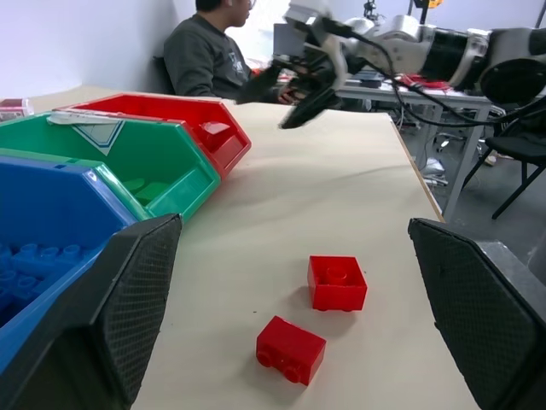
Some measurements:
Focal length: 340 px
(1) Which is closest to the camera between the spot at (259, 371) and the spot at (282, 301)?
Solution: the spot at (259, 371)
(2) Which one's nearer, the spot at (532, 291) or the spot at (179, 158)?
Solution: the spot at (532, 291)
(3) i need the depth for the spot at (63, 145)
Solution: about 12.6 inches
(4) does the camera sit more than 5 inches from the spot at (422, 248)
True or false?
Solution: false
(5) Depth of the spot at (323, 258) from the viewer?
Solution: about 8.9 inches
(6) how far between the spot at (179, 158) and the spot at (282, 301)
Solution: about 6.9 inches
